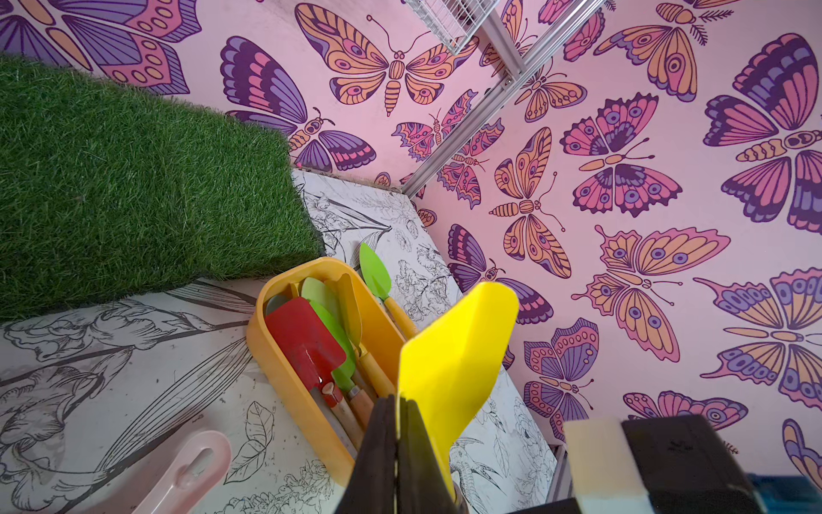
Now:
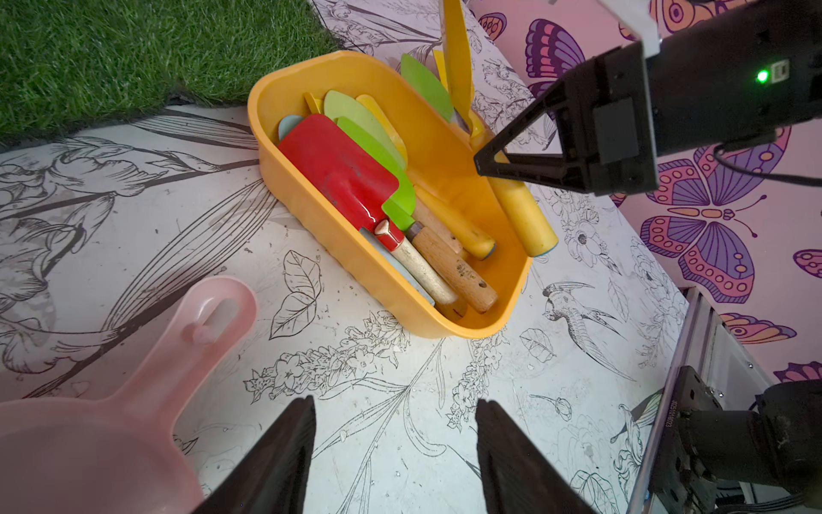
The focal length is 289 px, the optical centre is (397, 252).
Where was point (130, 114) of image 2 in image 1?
[165, 286]
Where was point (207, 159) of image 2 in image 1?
[207, 320]
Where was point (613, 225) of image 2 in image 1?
[502, 386]
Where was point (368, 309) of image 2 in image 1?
[305, 458]
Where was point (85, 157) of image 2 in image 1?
[119, 315]
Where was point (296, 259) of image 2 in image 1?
[257, 409]
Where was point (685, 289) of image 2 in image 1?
[555, 447]
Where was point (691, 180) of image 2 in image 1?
[551, 358]
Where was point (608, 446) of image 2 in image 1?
out of view
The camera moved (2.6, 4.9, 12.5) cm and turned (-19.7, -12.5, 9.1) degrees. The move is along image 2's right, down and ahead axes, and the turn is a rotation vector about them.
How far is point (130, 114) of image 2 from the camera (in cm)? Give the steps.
Same point in image 1: (165, 286)
Lens distortion: small
Without the rotation = (165, 286) rotated by (19.7, 12.5, -9.1) degrees = (254, 215)
Shift in x = 254 − 130 = 124 px
Pixels from centre = 254 − 397 = -143 px
Depth = (focal length × move right − pixels from centre × move ahead) / shift = (289 × 2.6 − (-143) × 12.5) / 124 = (751.4 − (-1787.5)) / 124 = 2538.9 / 124 = 20.5 cm
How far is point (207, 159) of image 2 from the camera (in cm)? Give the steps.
Same point in image 1: (207, 320)
Lens distortion: small
Without the rotation = (207, 320) rotated by (19.7, 12.5, -9.1) degrees = (295, 238)
Shift in x = 295 − 207 = 88 px
Pixels from centre = 295 − 397 = -102 px
Depth = (focal length × move right − pixels from centre × move ahead) / shift = (289 × 2.6 − (-102) × 12.5) / 88 = (751.4 − (-1275)) / 88 = 2026.4 / 88 = 23.0 cm
